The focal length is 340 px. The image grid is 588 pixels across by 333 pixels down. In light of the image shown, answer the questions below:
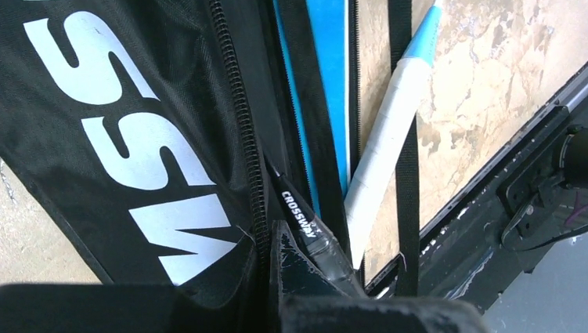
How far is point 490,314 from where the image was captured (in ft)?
1.142

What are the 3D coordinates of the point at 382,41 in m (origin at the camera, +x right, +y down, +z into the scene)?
(0.070, -0.098, 0.266)

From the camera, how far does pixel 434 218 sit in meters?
0.312

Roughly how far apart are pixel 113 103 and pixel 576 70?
453mm

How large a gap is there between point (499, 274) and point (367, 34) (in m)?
0.279

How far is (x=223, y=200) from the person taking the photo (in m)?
0.224

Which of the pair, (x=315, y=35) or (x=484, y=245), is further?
(x=484, y=245)

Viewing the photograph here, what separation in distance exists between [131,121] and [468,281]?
33.1 centimetres

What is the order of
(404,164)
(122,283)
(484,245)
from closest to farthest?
(122,283) → (404,164) → (484,245)

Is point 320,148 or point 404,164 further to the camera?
point 404,164

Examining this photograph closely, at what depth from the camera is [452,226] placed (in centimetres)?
31.8

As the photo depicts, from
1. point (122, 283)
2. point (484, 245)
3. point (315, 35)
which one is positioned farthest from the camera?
point (484, 245)

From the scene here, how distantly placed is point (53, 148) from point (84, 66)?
49mm

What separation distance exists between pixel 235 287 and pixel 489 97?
0.329m

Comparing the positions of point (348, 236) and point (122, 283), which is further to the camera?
point (348, 236)

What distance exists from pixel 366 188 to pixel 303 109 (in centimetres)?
7.2

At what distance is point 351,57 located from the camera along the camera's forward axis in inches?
9.61

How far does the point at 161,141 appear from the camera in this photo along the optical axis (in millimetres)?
206

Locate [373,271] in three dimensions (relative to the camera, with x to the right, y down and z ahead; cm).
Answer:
(6.9, 9.1, 29.1)

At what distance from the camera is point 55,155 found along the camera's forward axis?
0.185 meters

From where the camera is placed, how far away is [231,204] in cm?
22.5

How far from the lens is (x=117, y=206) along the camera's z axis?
0.201 metres

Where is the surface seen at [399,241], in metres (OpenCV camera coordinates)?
(0.094, 0.067, 0.298)
